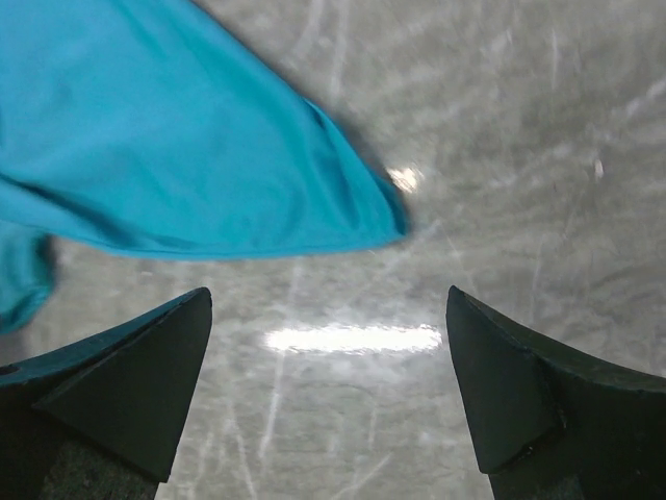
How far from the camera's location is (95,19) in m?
0.333

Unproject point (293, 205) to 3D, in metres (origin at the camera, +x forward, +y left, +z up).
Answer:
(0.273, 0.031, 0.028)

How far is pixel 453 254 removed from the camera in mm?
238

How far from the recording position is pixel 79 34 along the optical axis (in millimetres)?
342

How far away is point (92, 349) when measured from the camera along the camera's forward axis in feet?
0.291

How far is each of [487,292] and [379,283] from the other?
0.065 metres

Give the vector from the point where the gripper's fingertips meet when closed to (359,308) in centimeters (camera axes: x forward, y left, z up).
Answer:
(11.7, -1.7, -2.1)

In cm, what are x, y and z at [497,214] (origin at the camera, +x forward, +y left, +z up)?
(22.6, -8.7, 1.9)

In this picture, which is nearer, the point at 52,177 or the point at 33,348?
the point at 52,177

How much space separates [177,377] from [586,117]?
0.218 meters

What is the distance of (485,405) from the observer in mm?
107

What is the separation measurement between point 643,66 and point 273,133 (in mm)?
205

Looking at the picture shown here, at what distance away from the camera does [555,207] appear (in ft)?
0.702

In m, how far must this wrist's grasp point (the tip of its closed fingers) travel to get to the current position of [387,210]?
0.099

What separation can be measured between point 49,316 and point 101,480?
1.324 ft

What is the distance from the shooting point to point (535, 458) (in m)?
0.080

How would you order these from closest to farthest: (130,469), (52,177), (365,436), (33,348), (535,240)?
(130,469) < (535,240) < (365,436) < (52,177) < (33,348)

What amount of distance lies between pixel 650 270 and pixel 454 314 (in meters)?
0.130

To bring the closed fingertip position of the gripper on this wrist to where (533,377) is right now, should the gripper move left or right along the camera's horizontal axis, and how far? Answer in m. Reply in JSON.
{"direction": "right", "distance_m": 0.043}

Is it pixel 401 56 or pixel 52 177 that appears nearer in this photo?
pixel 401 56

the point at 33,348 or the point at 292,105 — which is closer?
the point at 292,105

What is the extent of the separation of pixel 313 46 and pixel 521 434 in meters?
0.249

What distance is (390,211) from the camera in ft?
0.773

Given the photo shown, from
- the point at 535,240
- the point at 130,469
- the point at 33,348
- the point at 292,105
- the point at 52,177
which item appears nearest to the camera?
the point at 130,469

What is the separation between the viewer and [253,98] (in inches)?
10.61

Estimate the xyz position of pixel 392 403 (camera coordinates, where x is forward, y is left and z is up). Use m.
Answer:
(0.263, -0.033, -0.100)

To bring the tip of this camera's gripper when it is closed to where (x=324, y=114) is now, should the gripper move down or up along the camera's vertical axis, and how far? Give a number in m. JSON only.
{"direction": "up", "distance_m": 0.098}
